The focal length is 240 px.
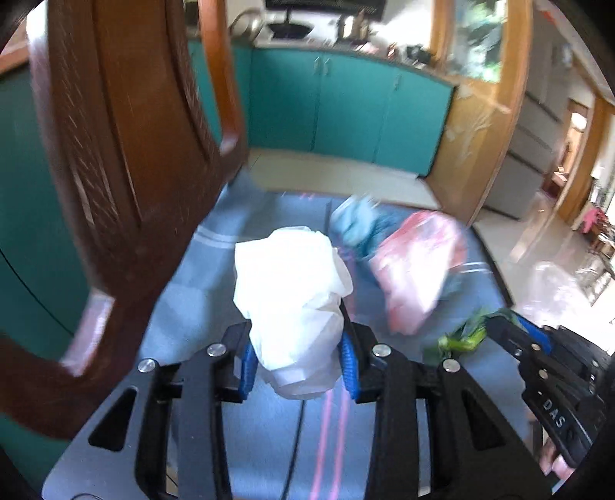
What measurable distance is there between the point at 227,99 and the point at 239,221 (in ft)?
0.60

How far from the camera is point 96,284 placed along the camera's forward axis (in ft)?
0.38

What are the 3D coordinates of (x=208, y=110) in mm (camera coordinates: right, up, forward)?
(-369, 570, 809)

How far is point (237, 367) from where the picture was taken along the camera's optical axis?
71 mm

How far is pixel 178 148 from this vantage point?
7.31 inches

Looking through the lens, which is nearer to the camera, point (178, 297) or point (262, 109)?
point (178, 297)

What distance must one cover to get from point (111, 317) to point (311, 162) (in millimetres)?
1520

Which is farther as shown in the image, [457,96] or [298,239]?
[457,96]

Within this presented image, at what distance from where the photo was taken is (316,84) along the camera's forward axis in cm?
116.3

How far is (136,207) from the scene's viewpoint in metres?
0.14

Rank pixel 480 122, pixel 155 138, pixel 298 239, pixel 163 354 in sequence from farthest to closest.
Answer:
pixel 480 122 → pixel 163 354 → pixel 155 138 → pixel 298 239

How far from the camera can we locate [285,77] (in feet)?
3.75

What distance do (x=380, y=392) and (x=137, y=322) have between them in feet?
0.51

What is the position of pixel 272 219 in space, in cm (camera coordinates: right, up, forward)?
(-3.6, 4.0, 33.6)

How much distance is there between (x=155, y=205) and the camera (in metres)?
0.16

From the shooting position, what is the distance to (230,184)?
32.9 cm

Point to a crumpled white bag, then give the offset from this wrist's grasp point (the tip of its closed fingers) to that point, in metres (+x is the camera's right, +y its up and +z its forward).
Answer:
(296, 304), offset (0.000, 0.015, -0.050)

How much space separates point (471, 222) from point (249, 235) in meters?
1.18
